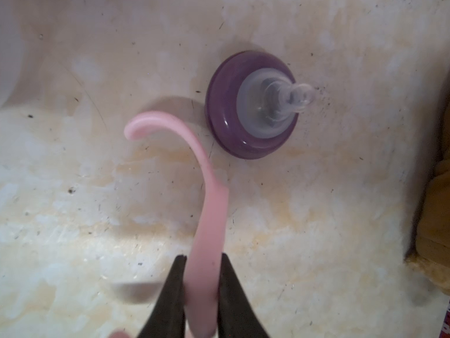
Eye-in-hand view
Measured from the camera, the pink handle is 8 centimeters away.
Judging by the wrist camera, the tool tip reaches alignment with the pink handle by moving up.
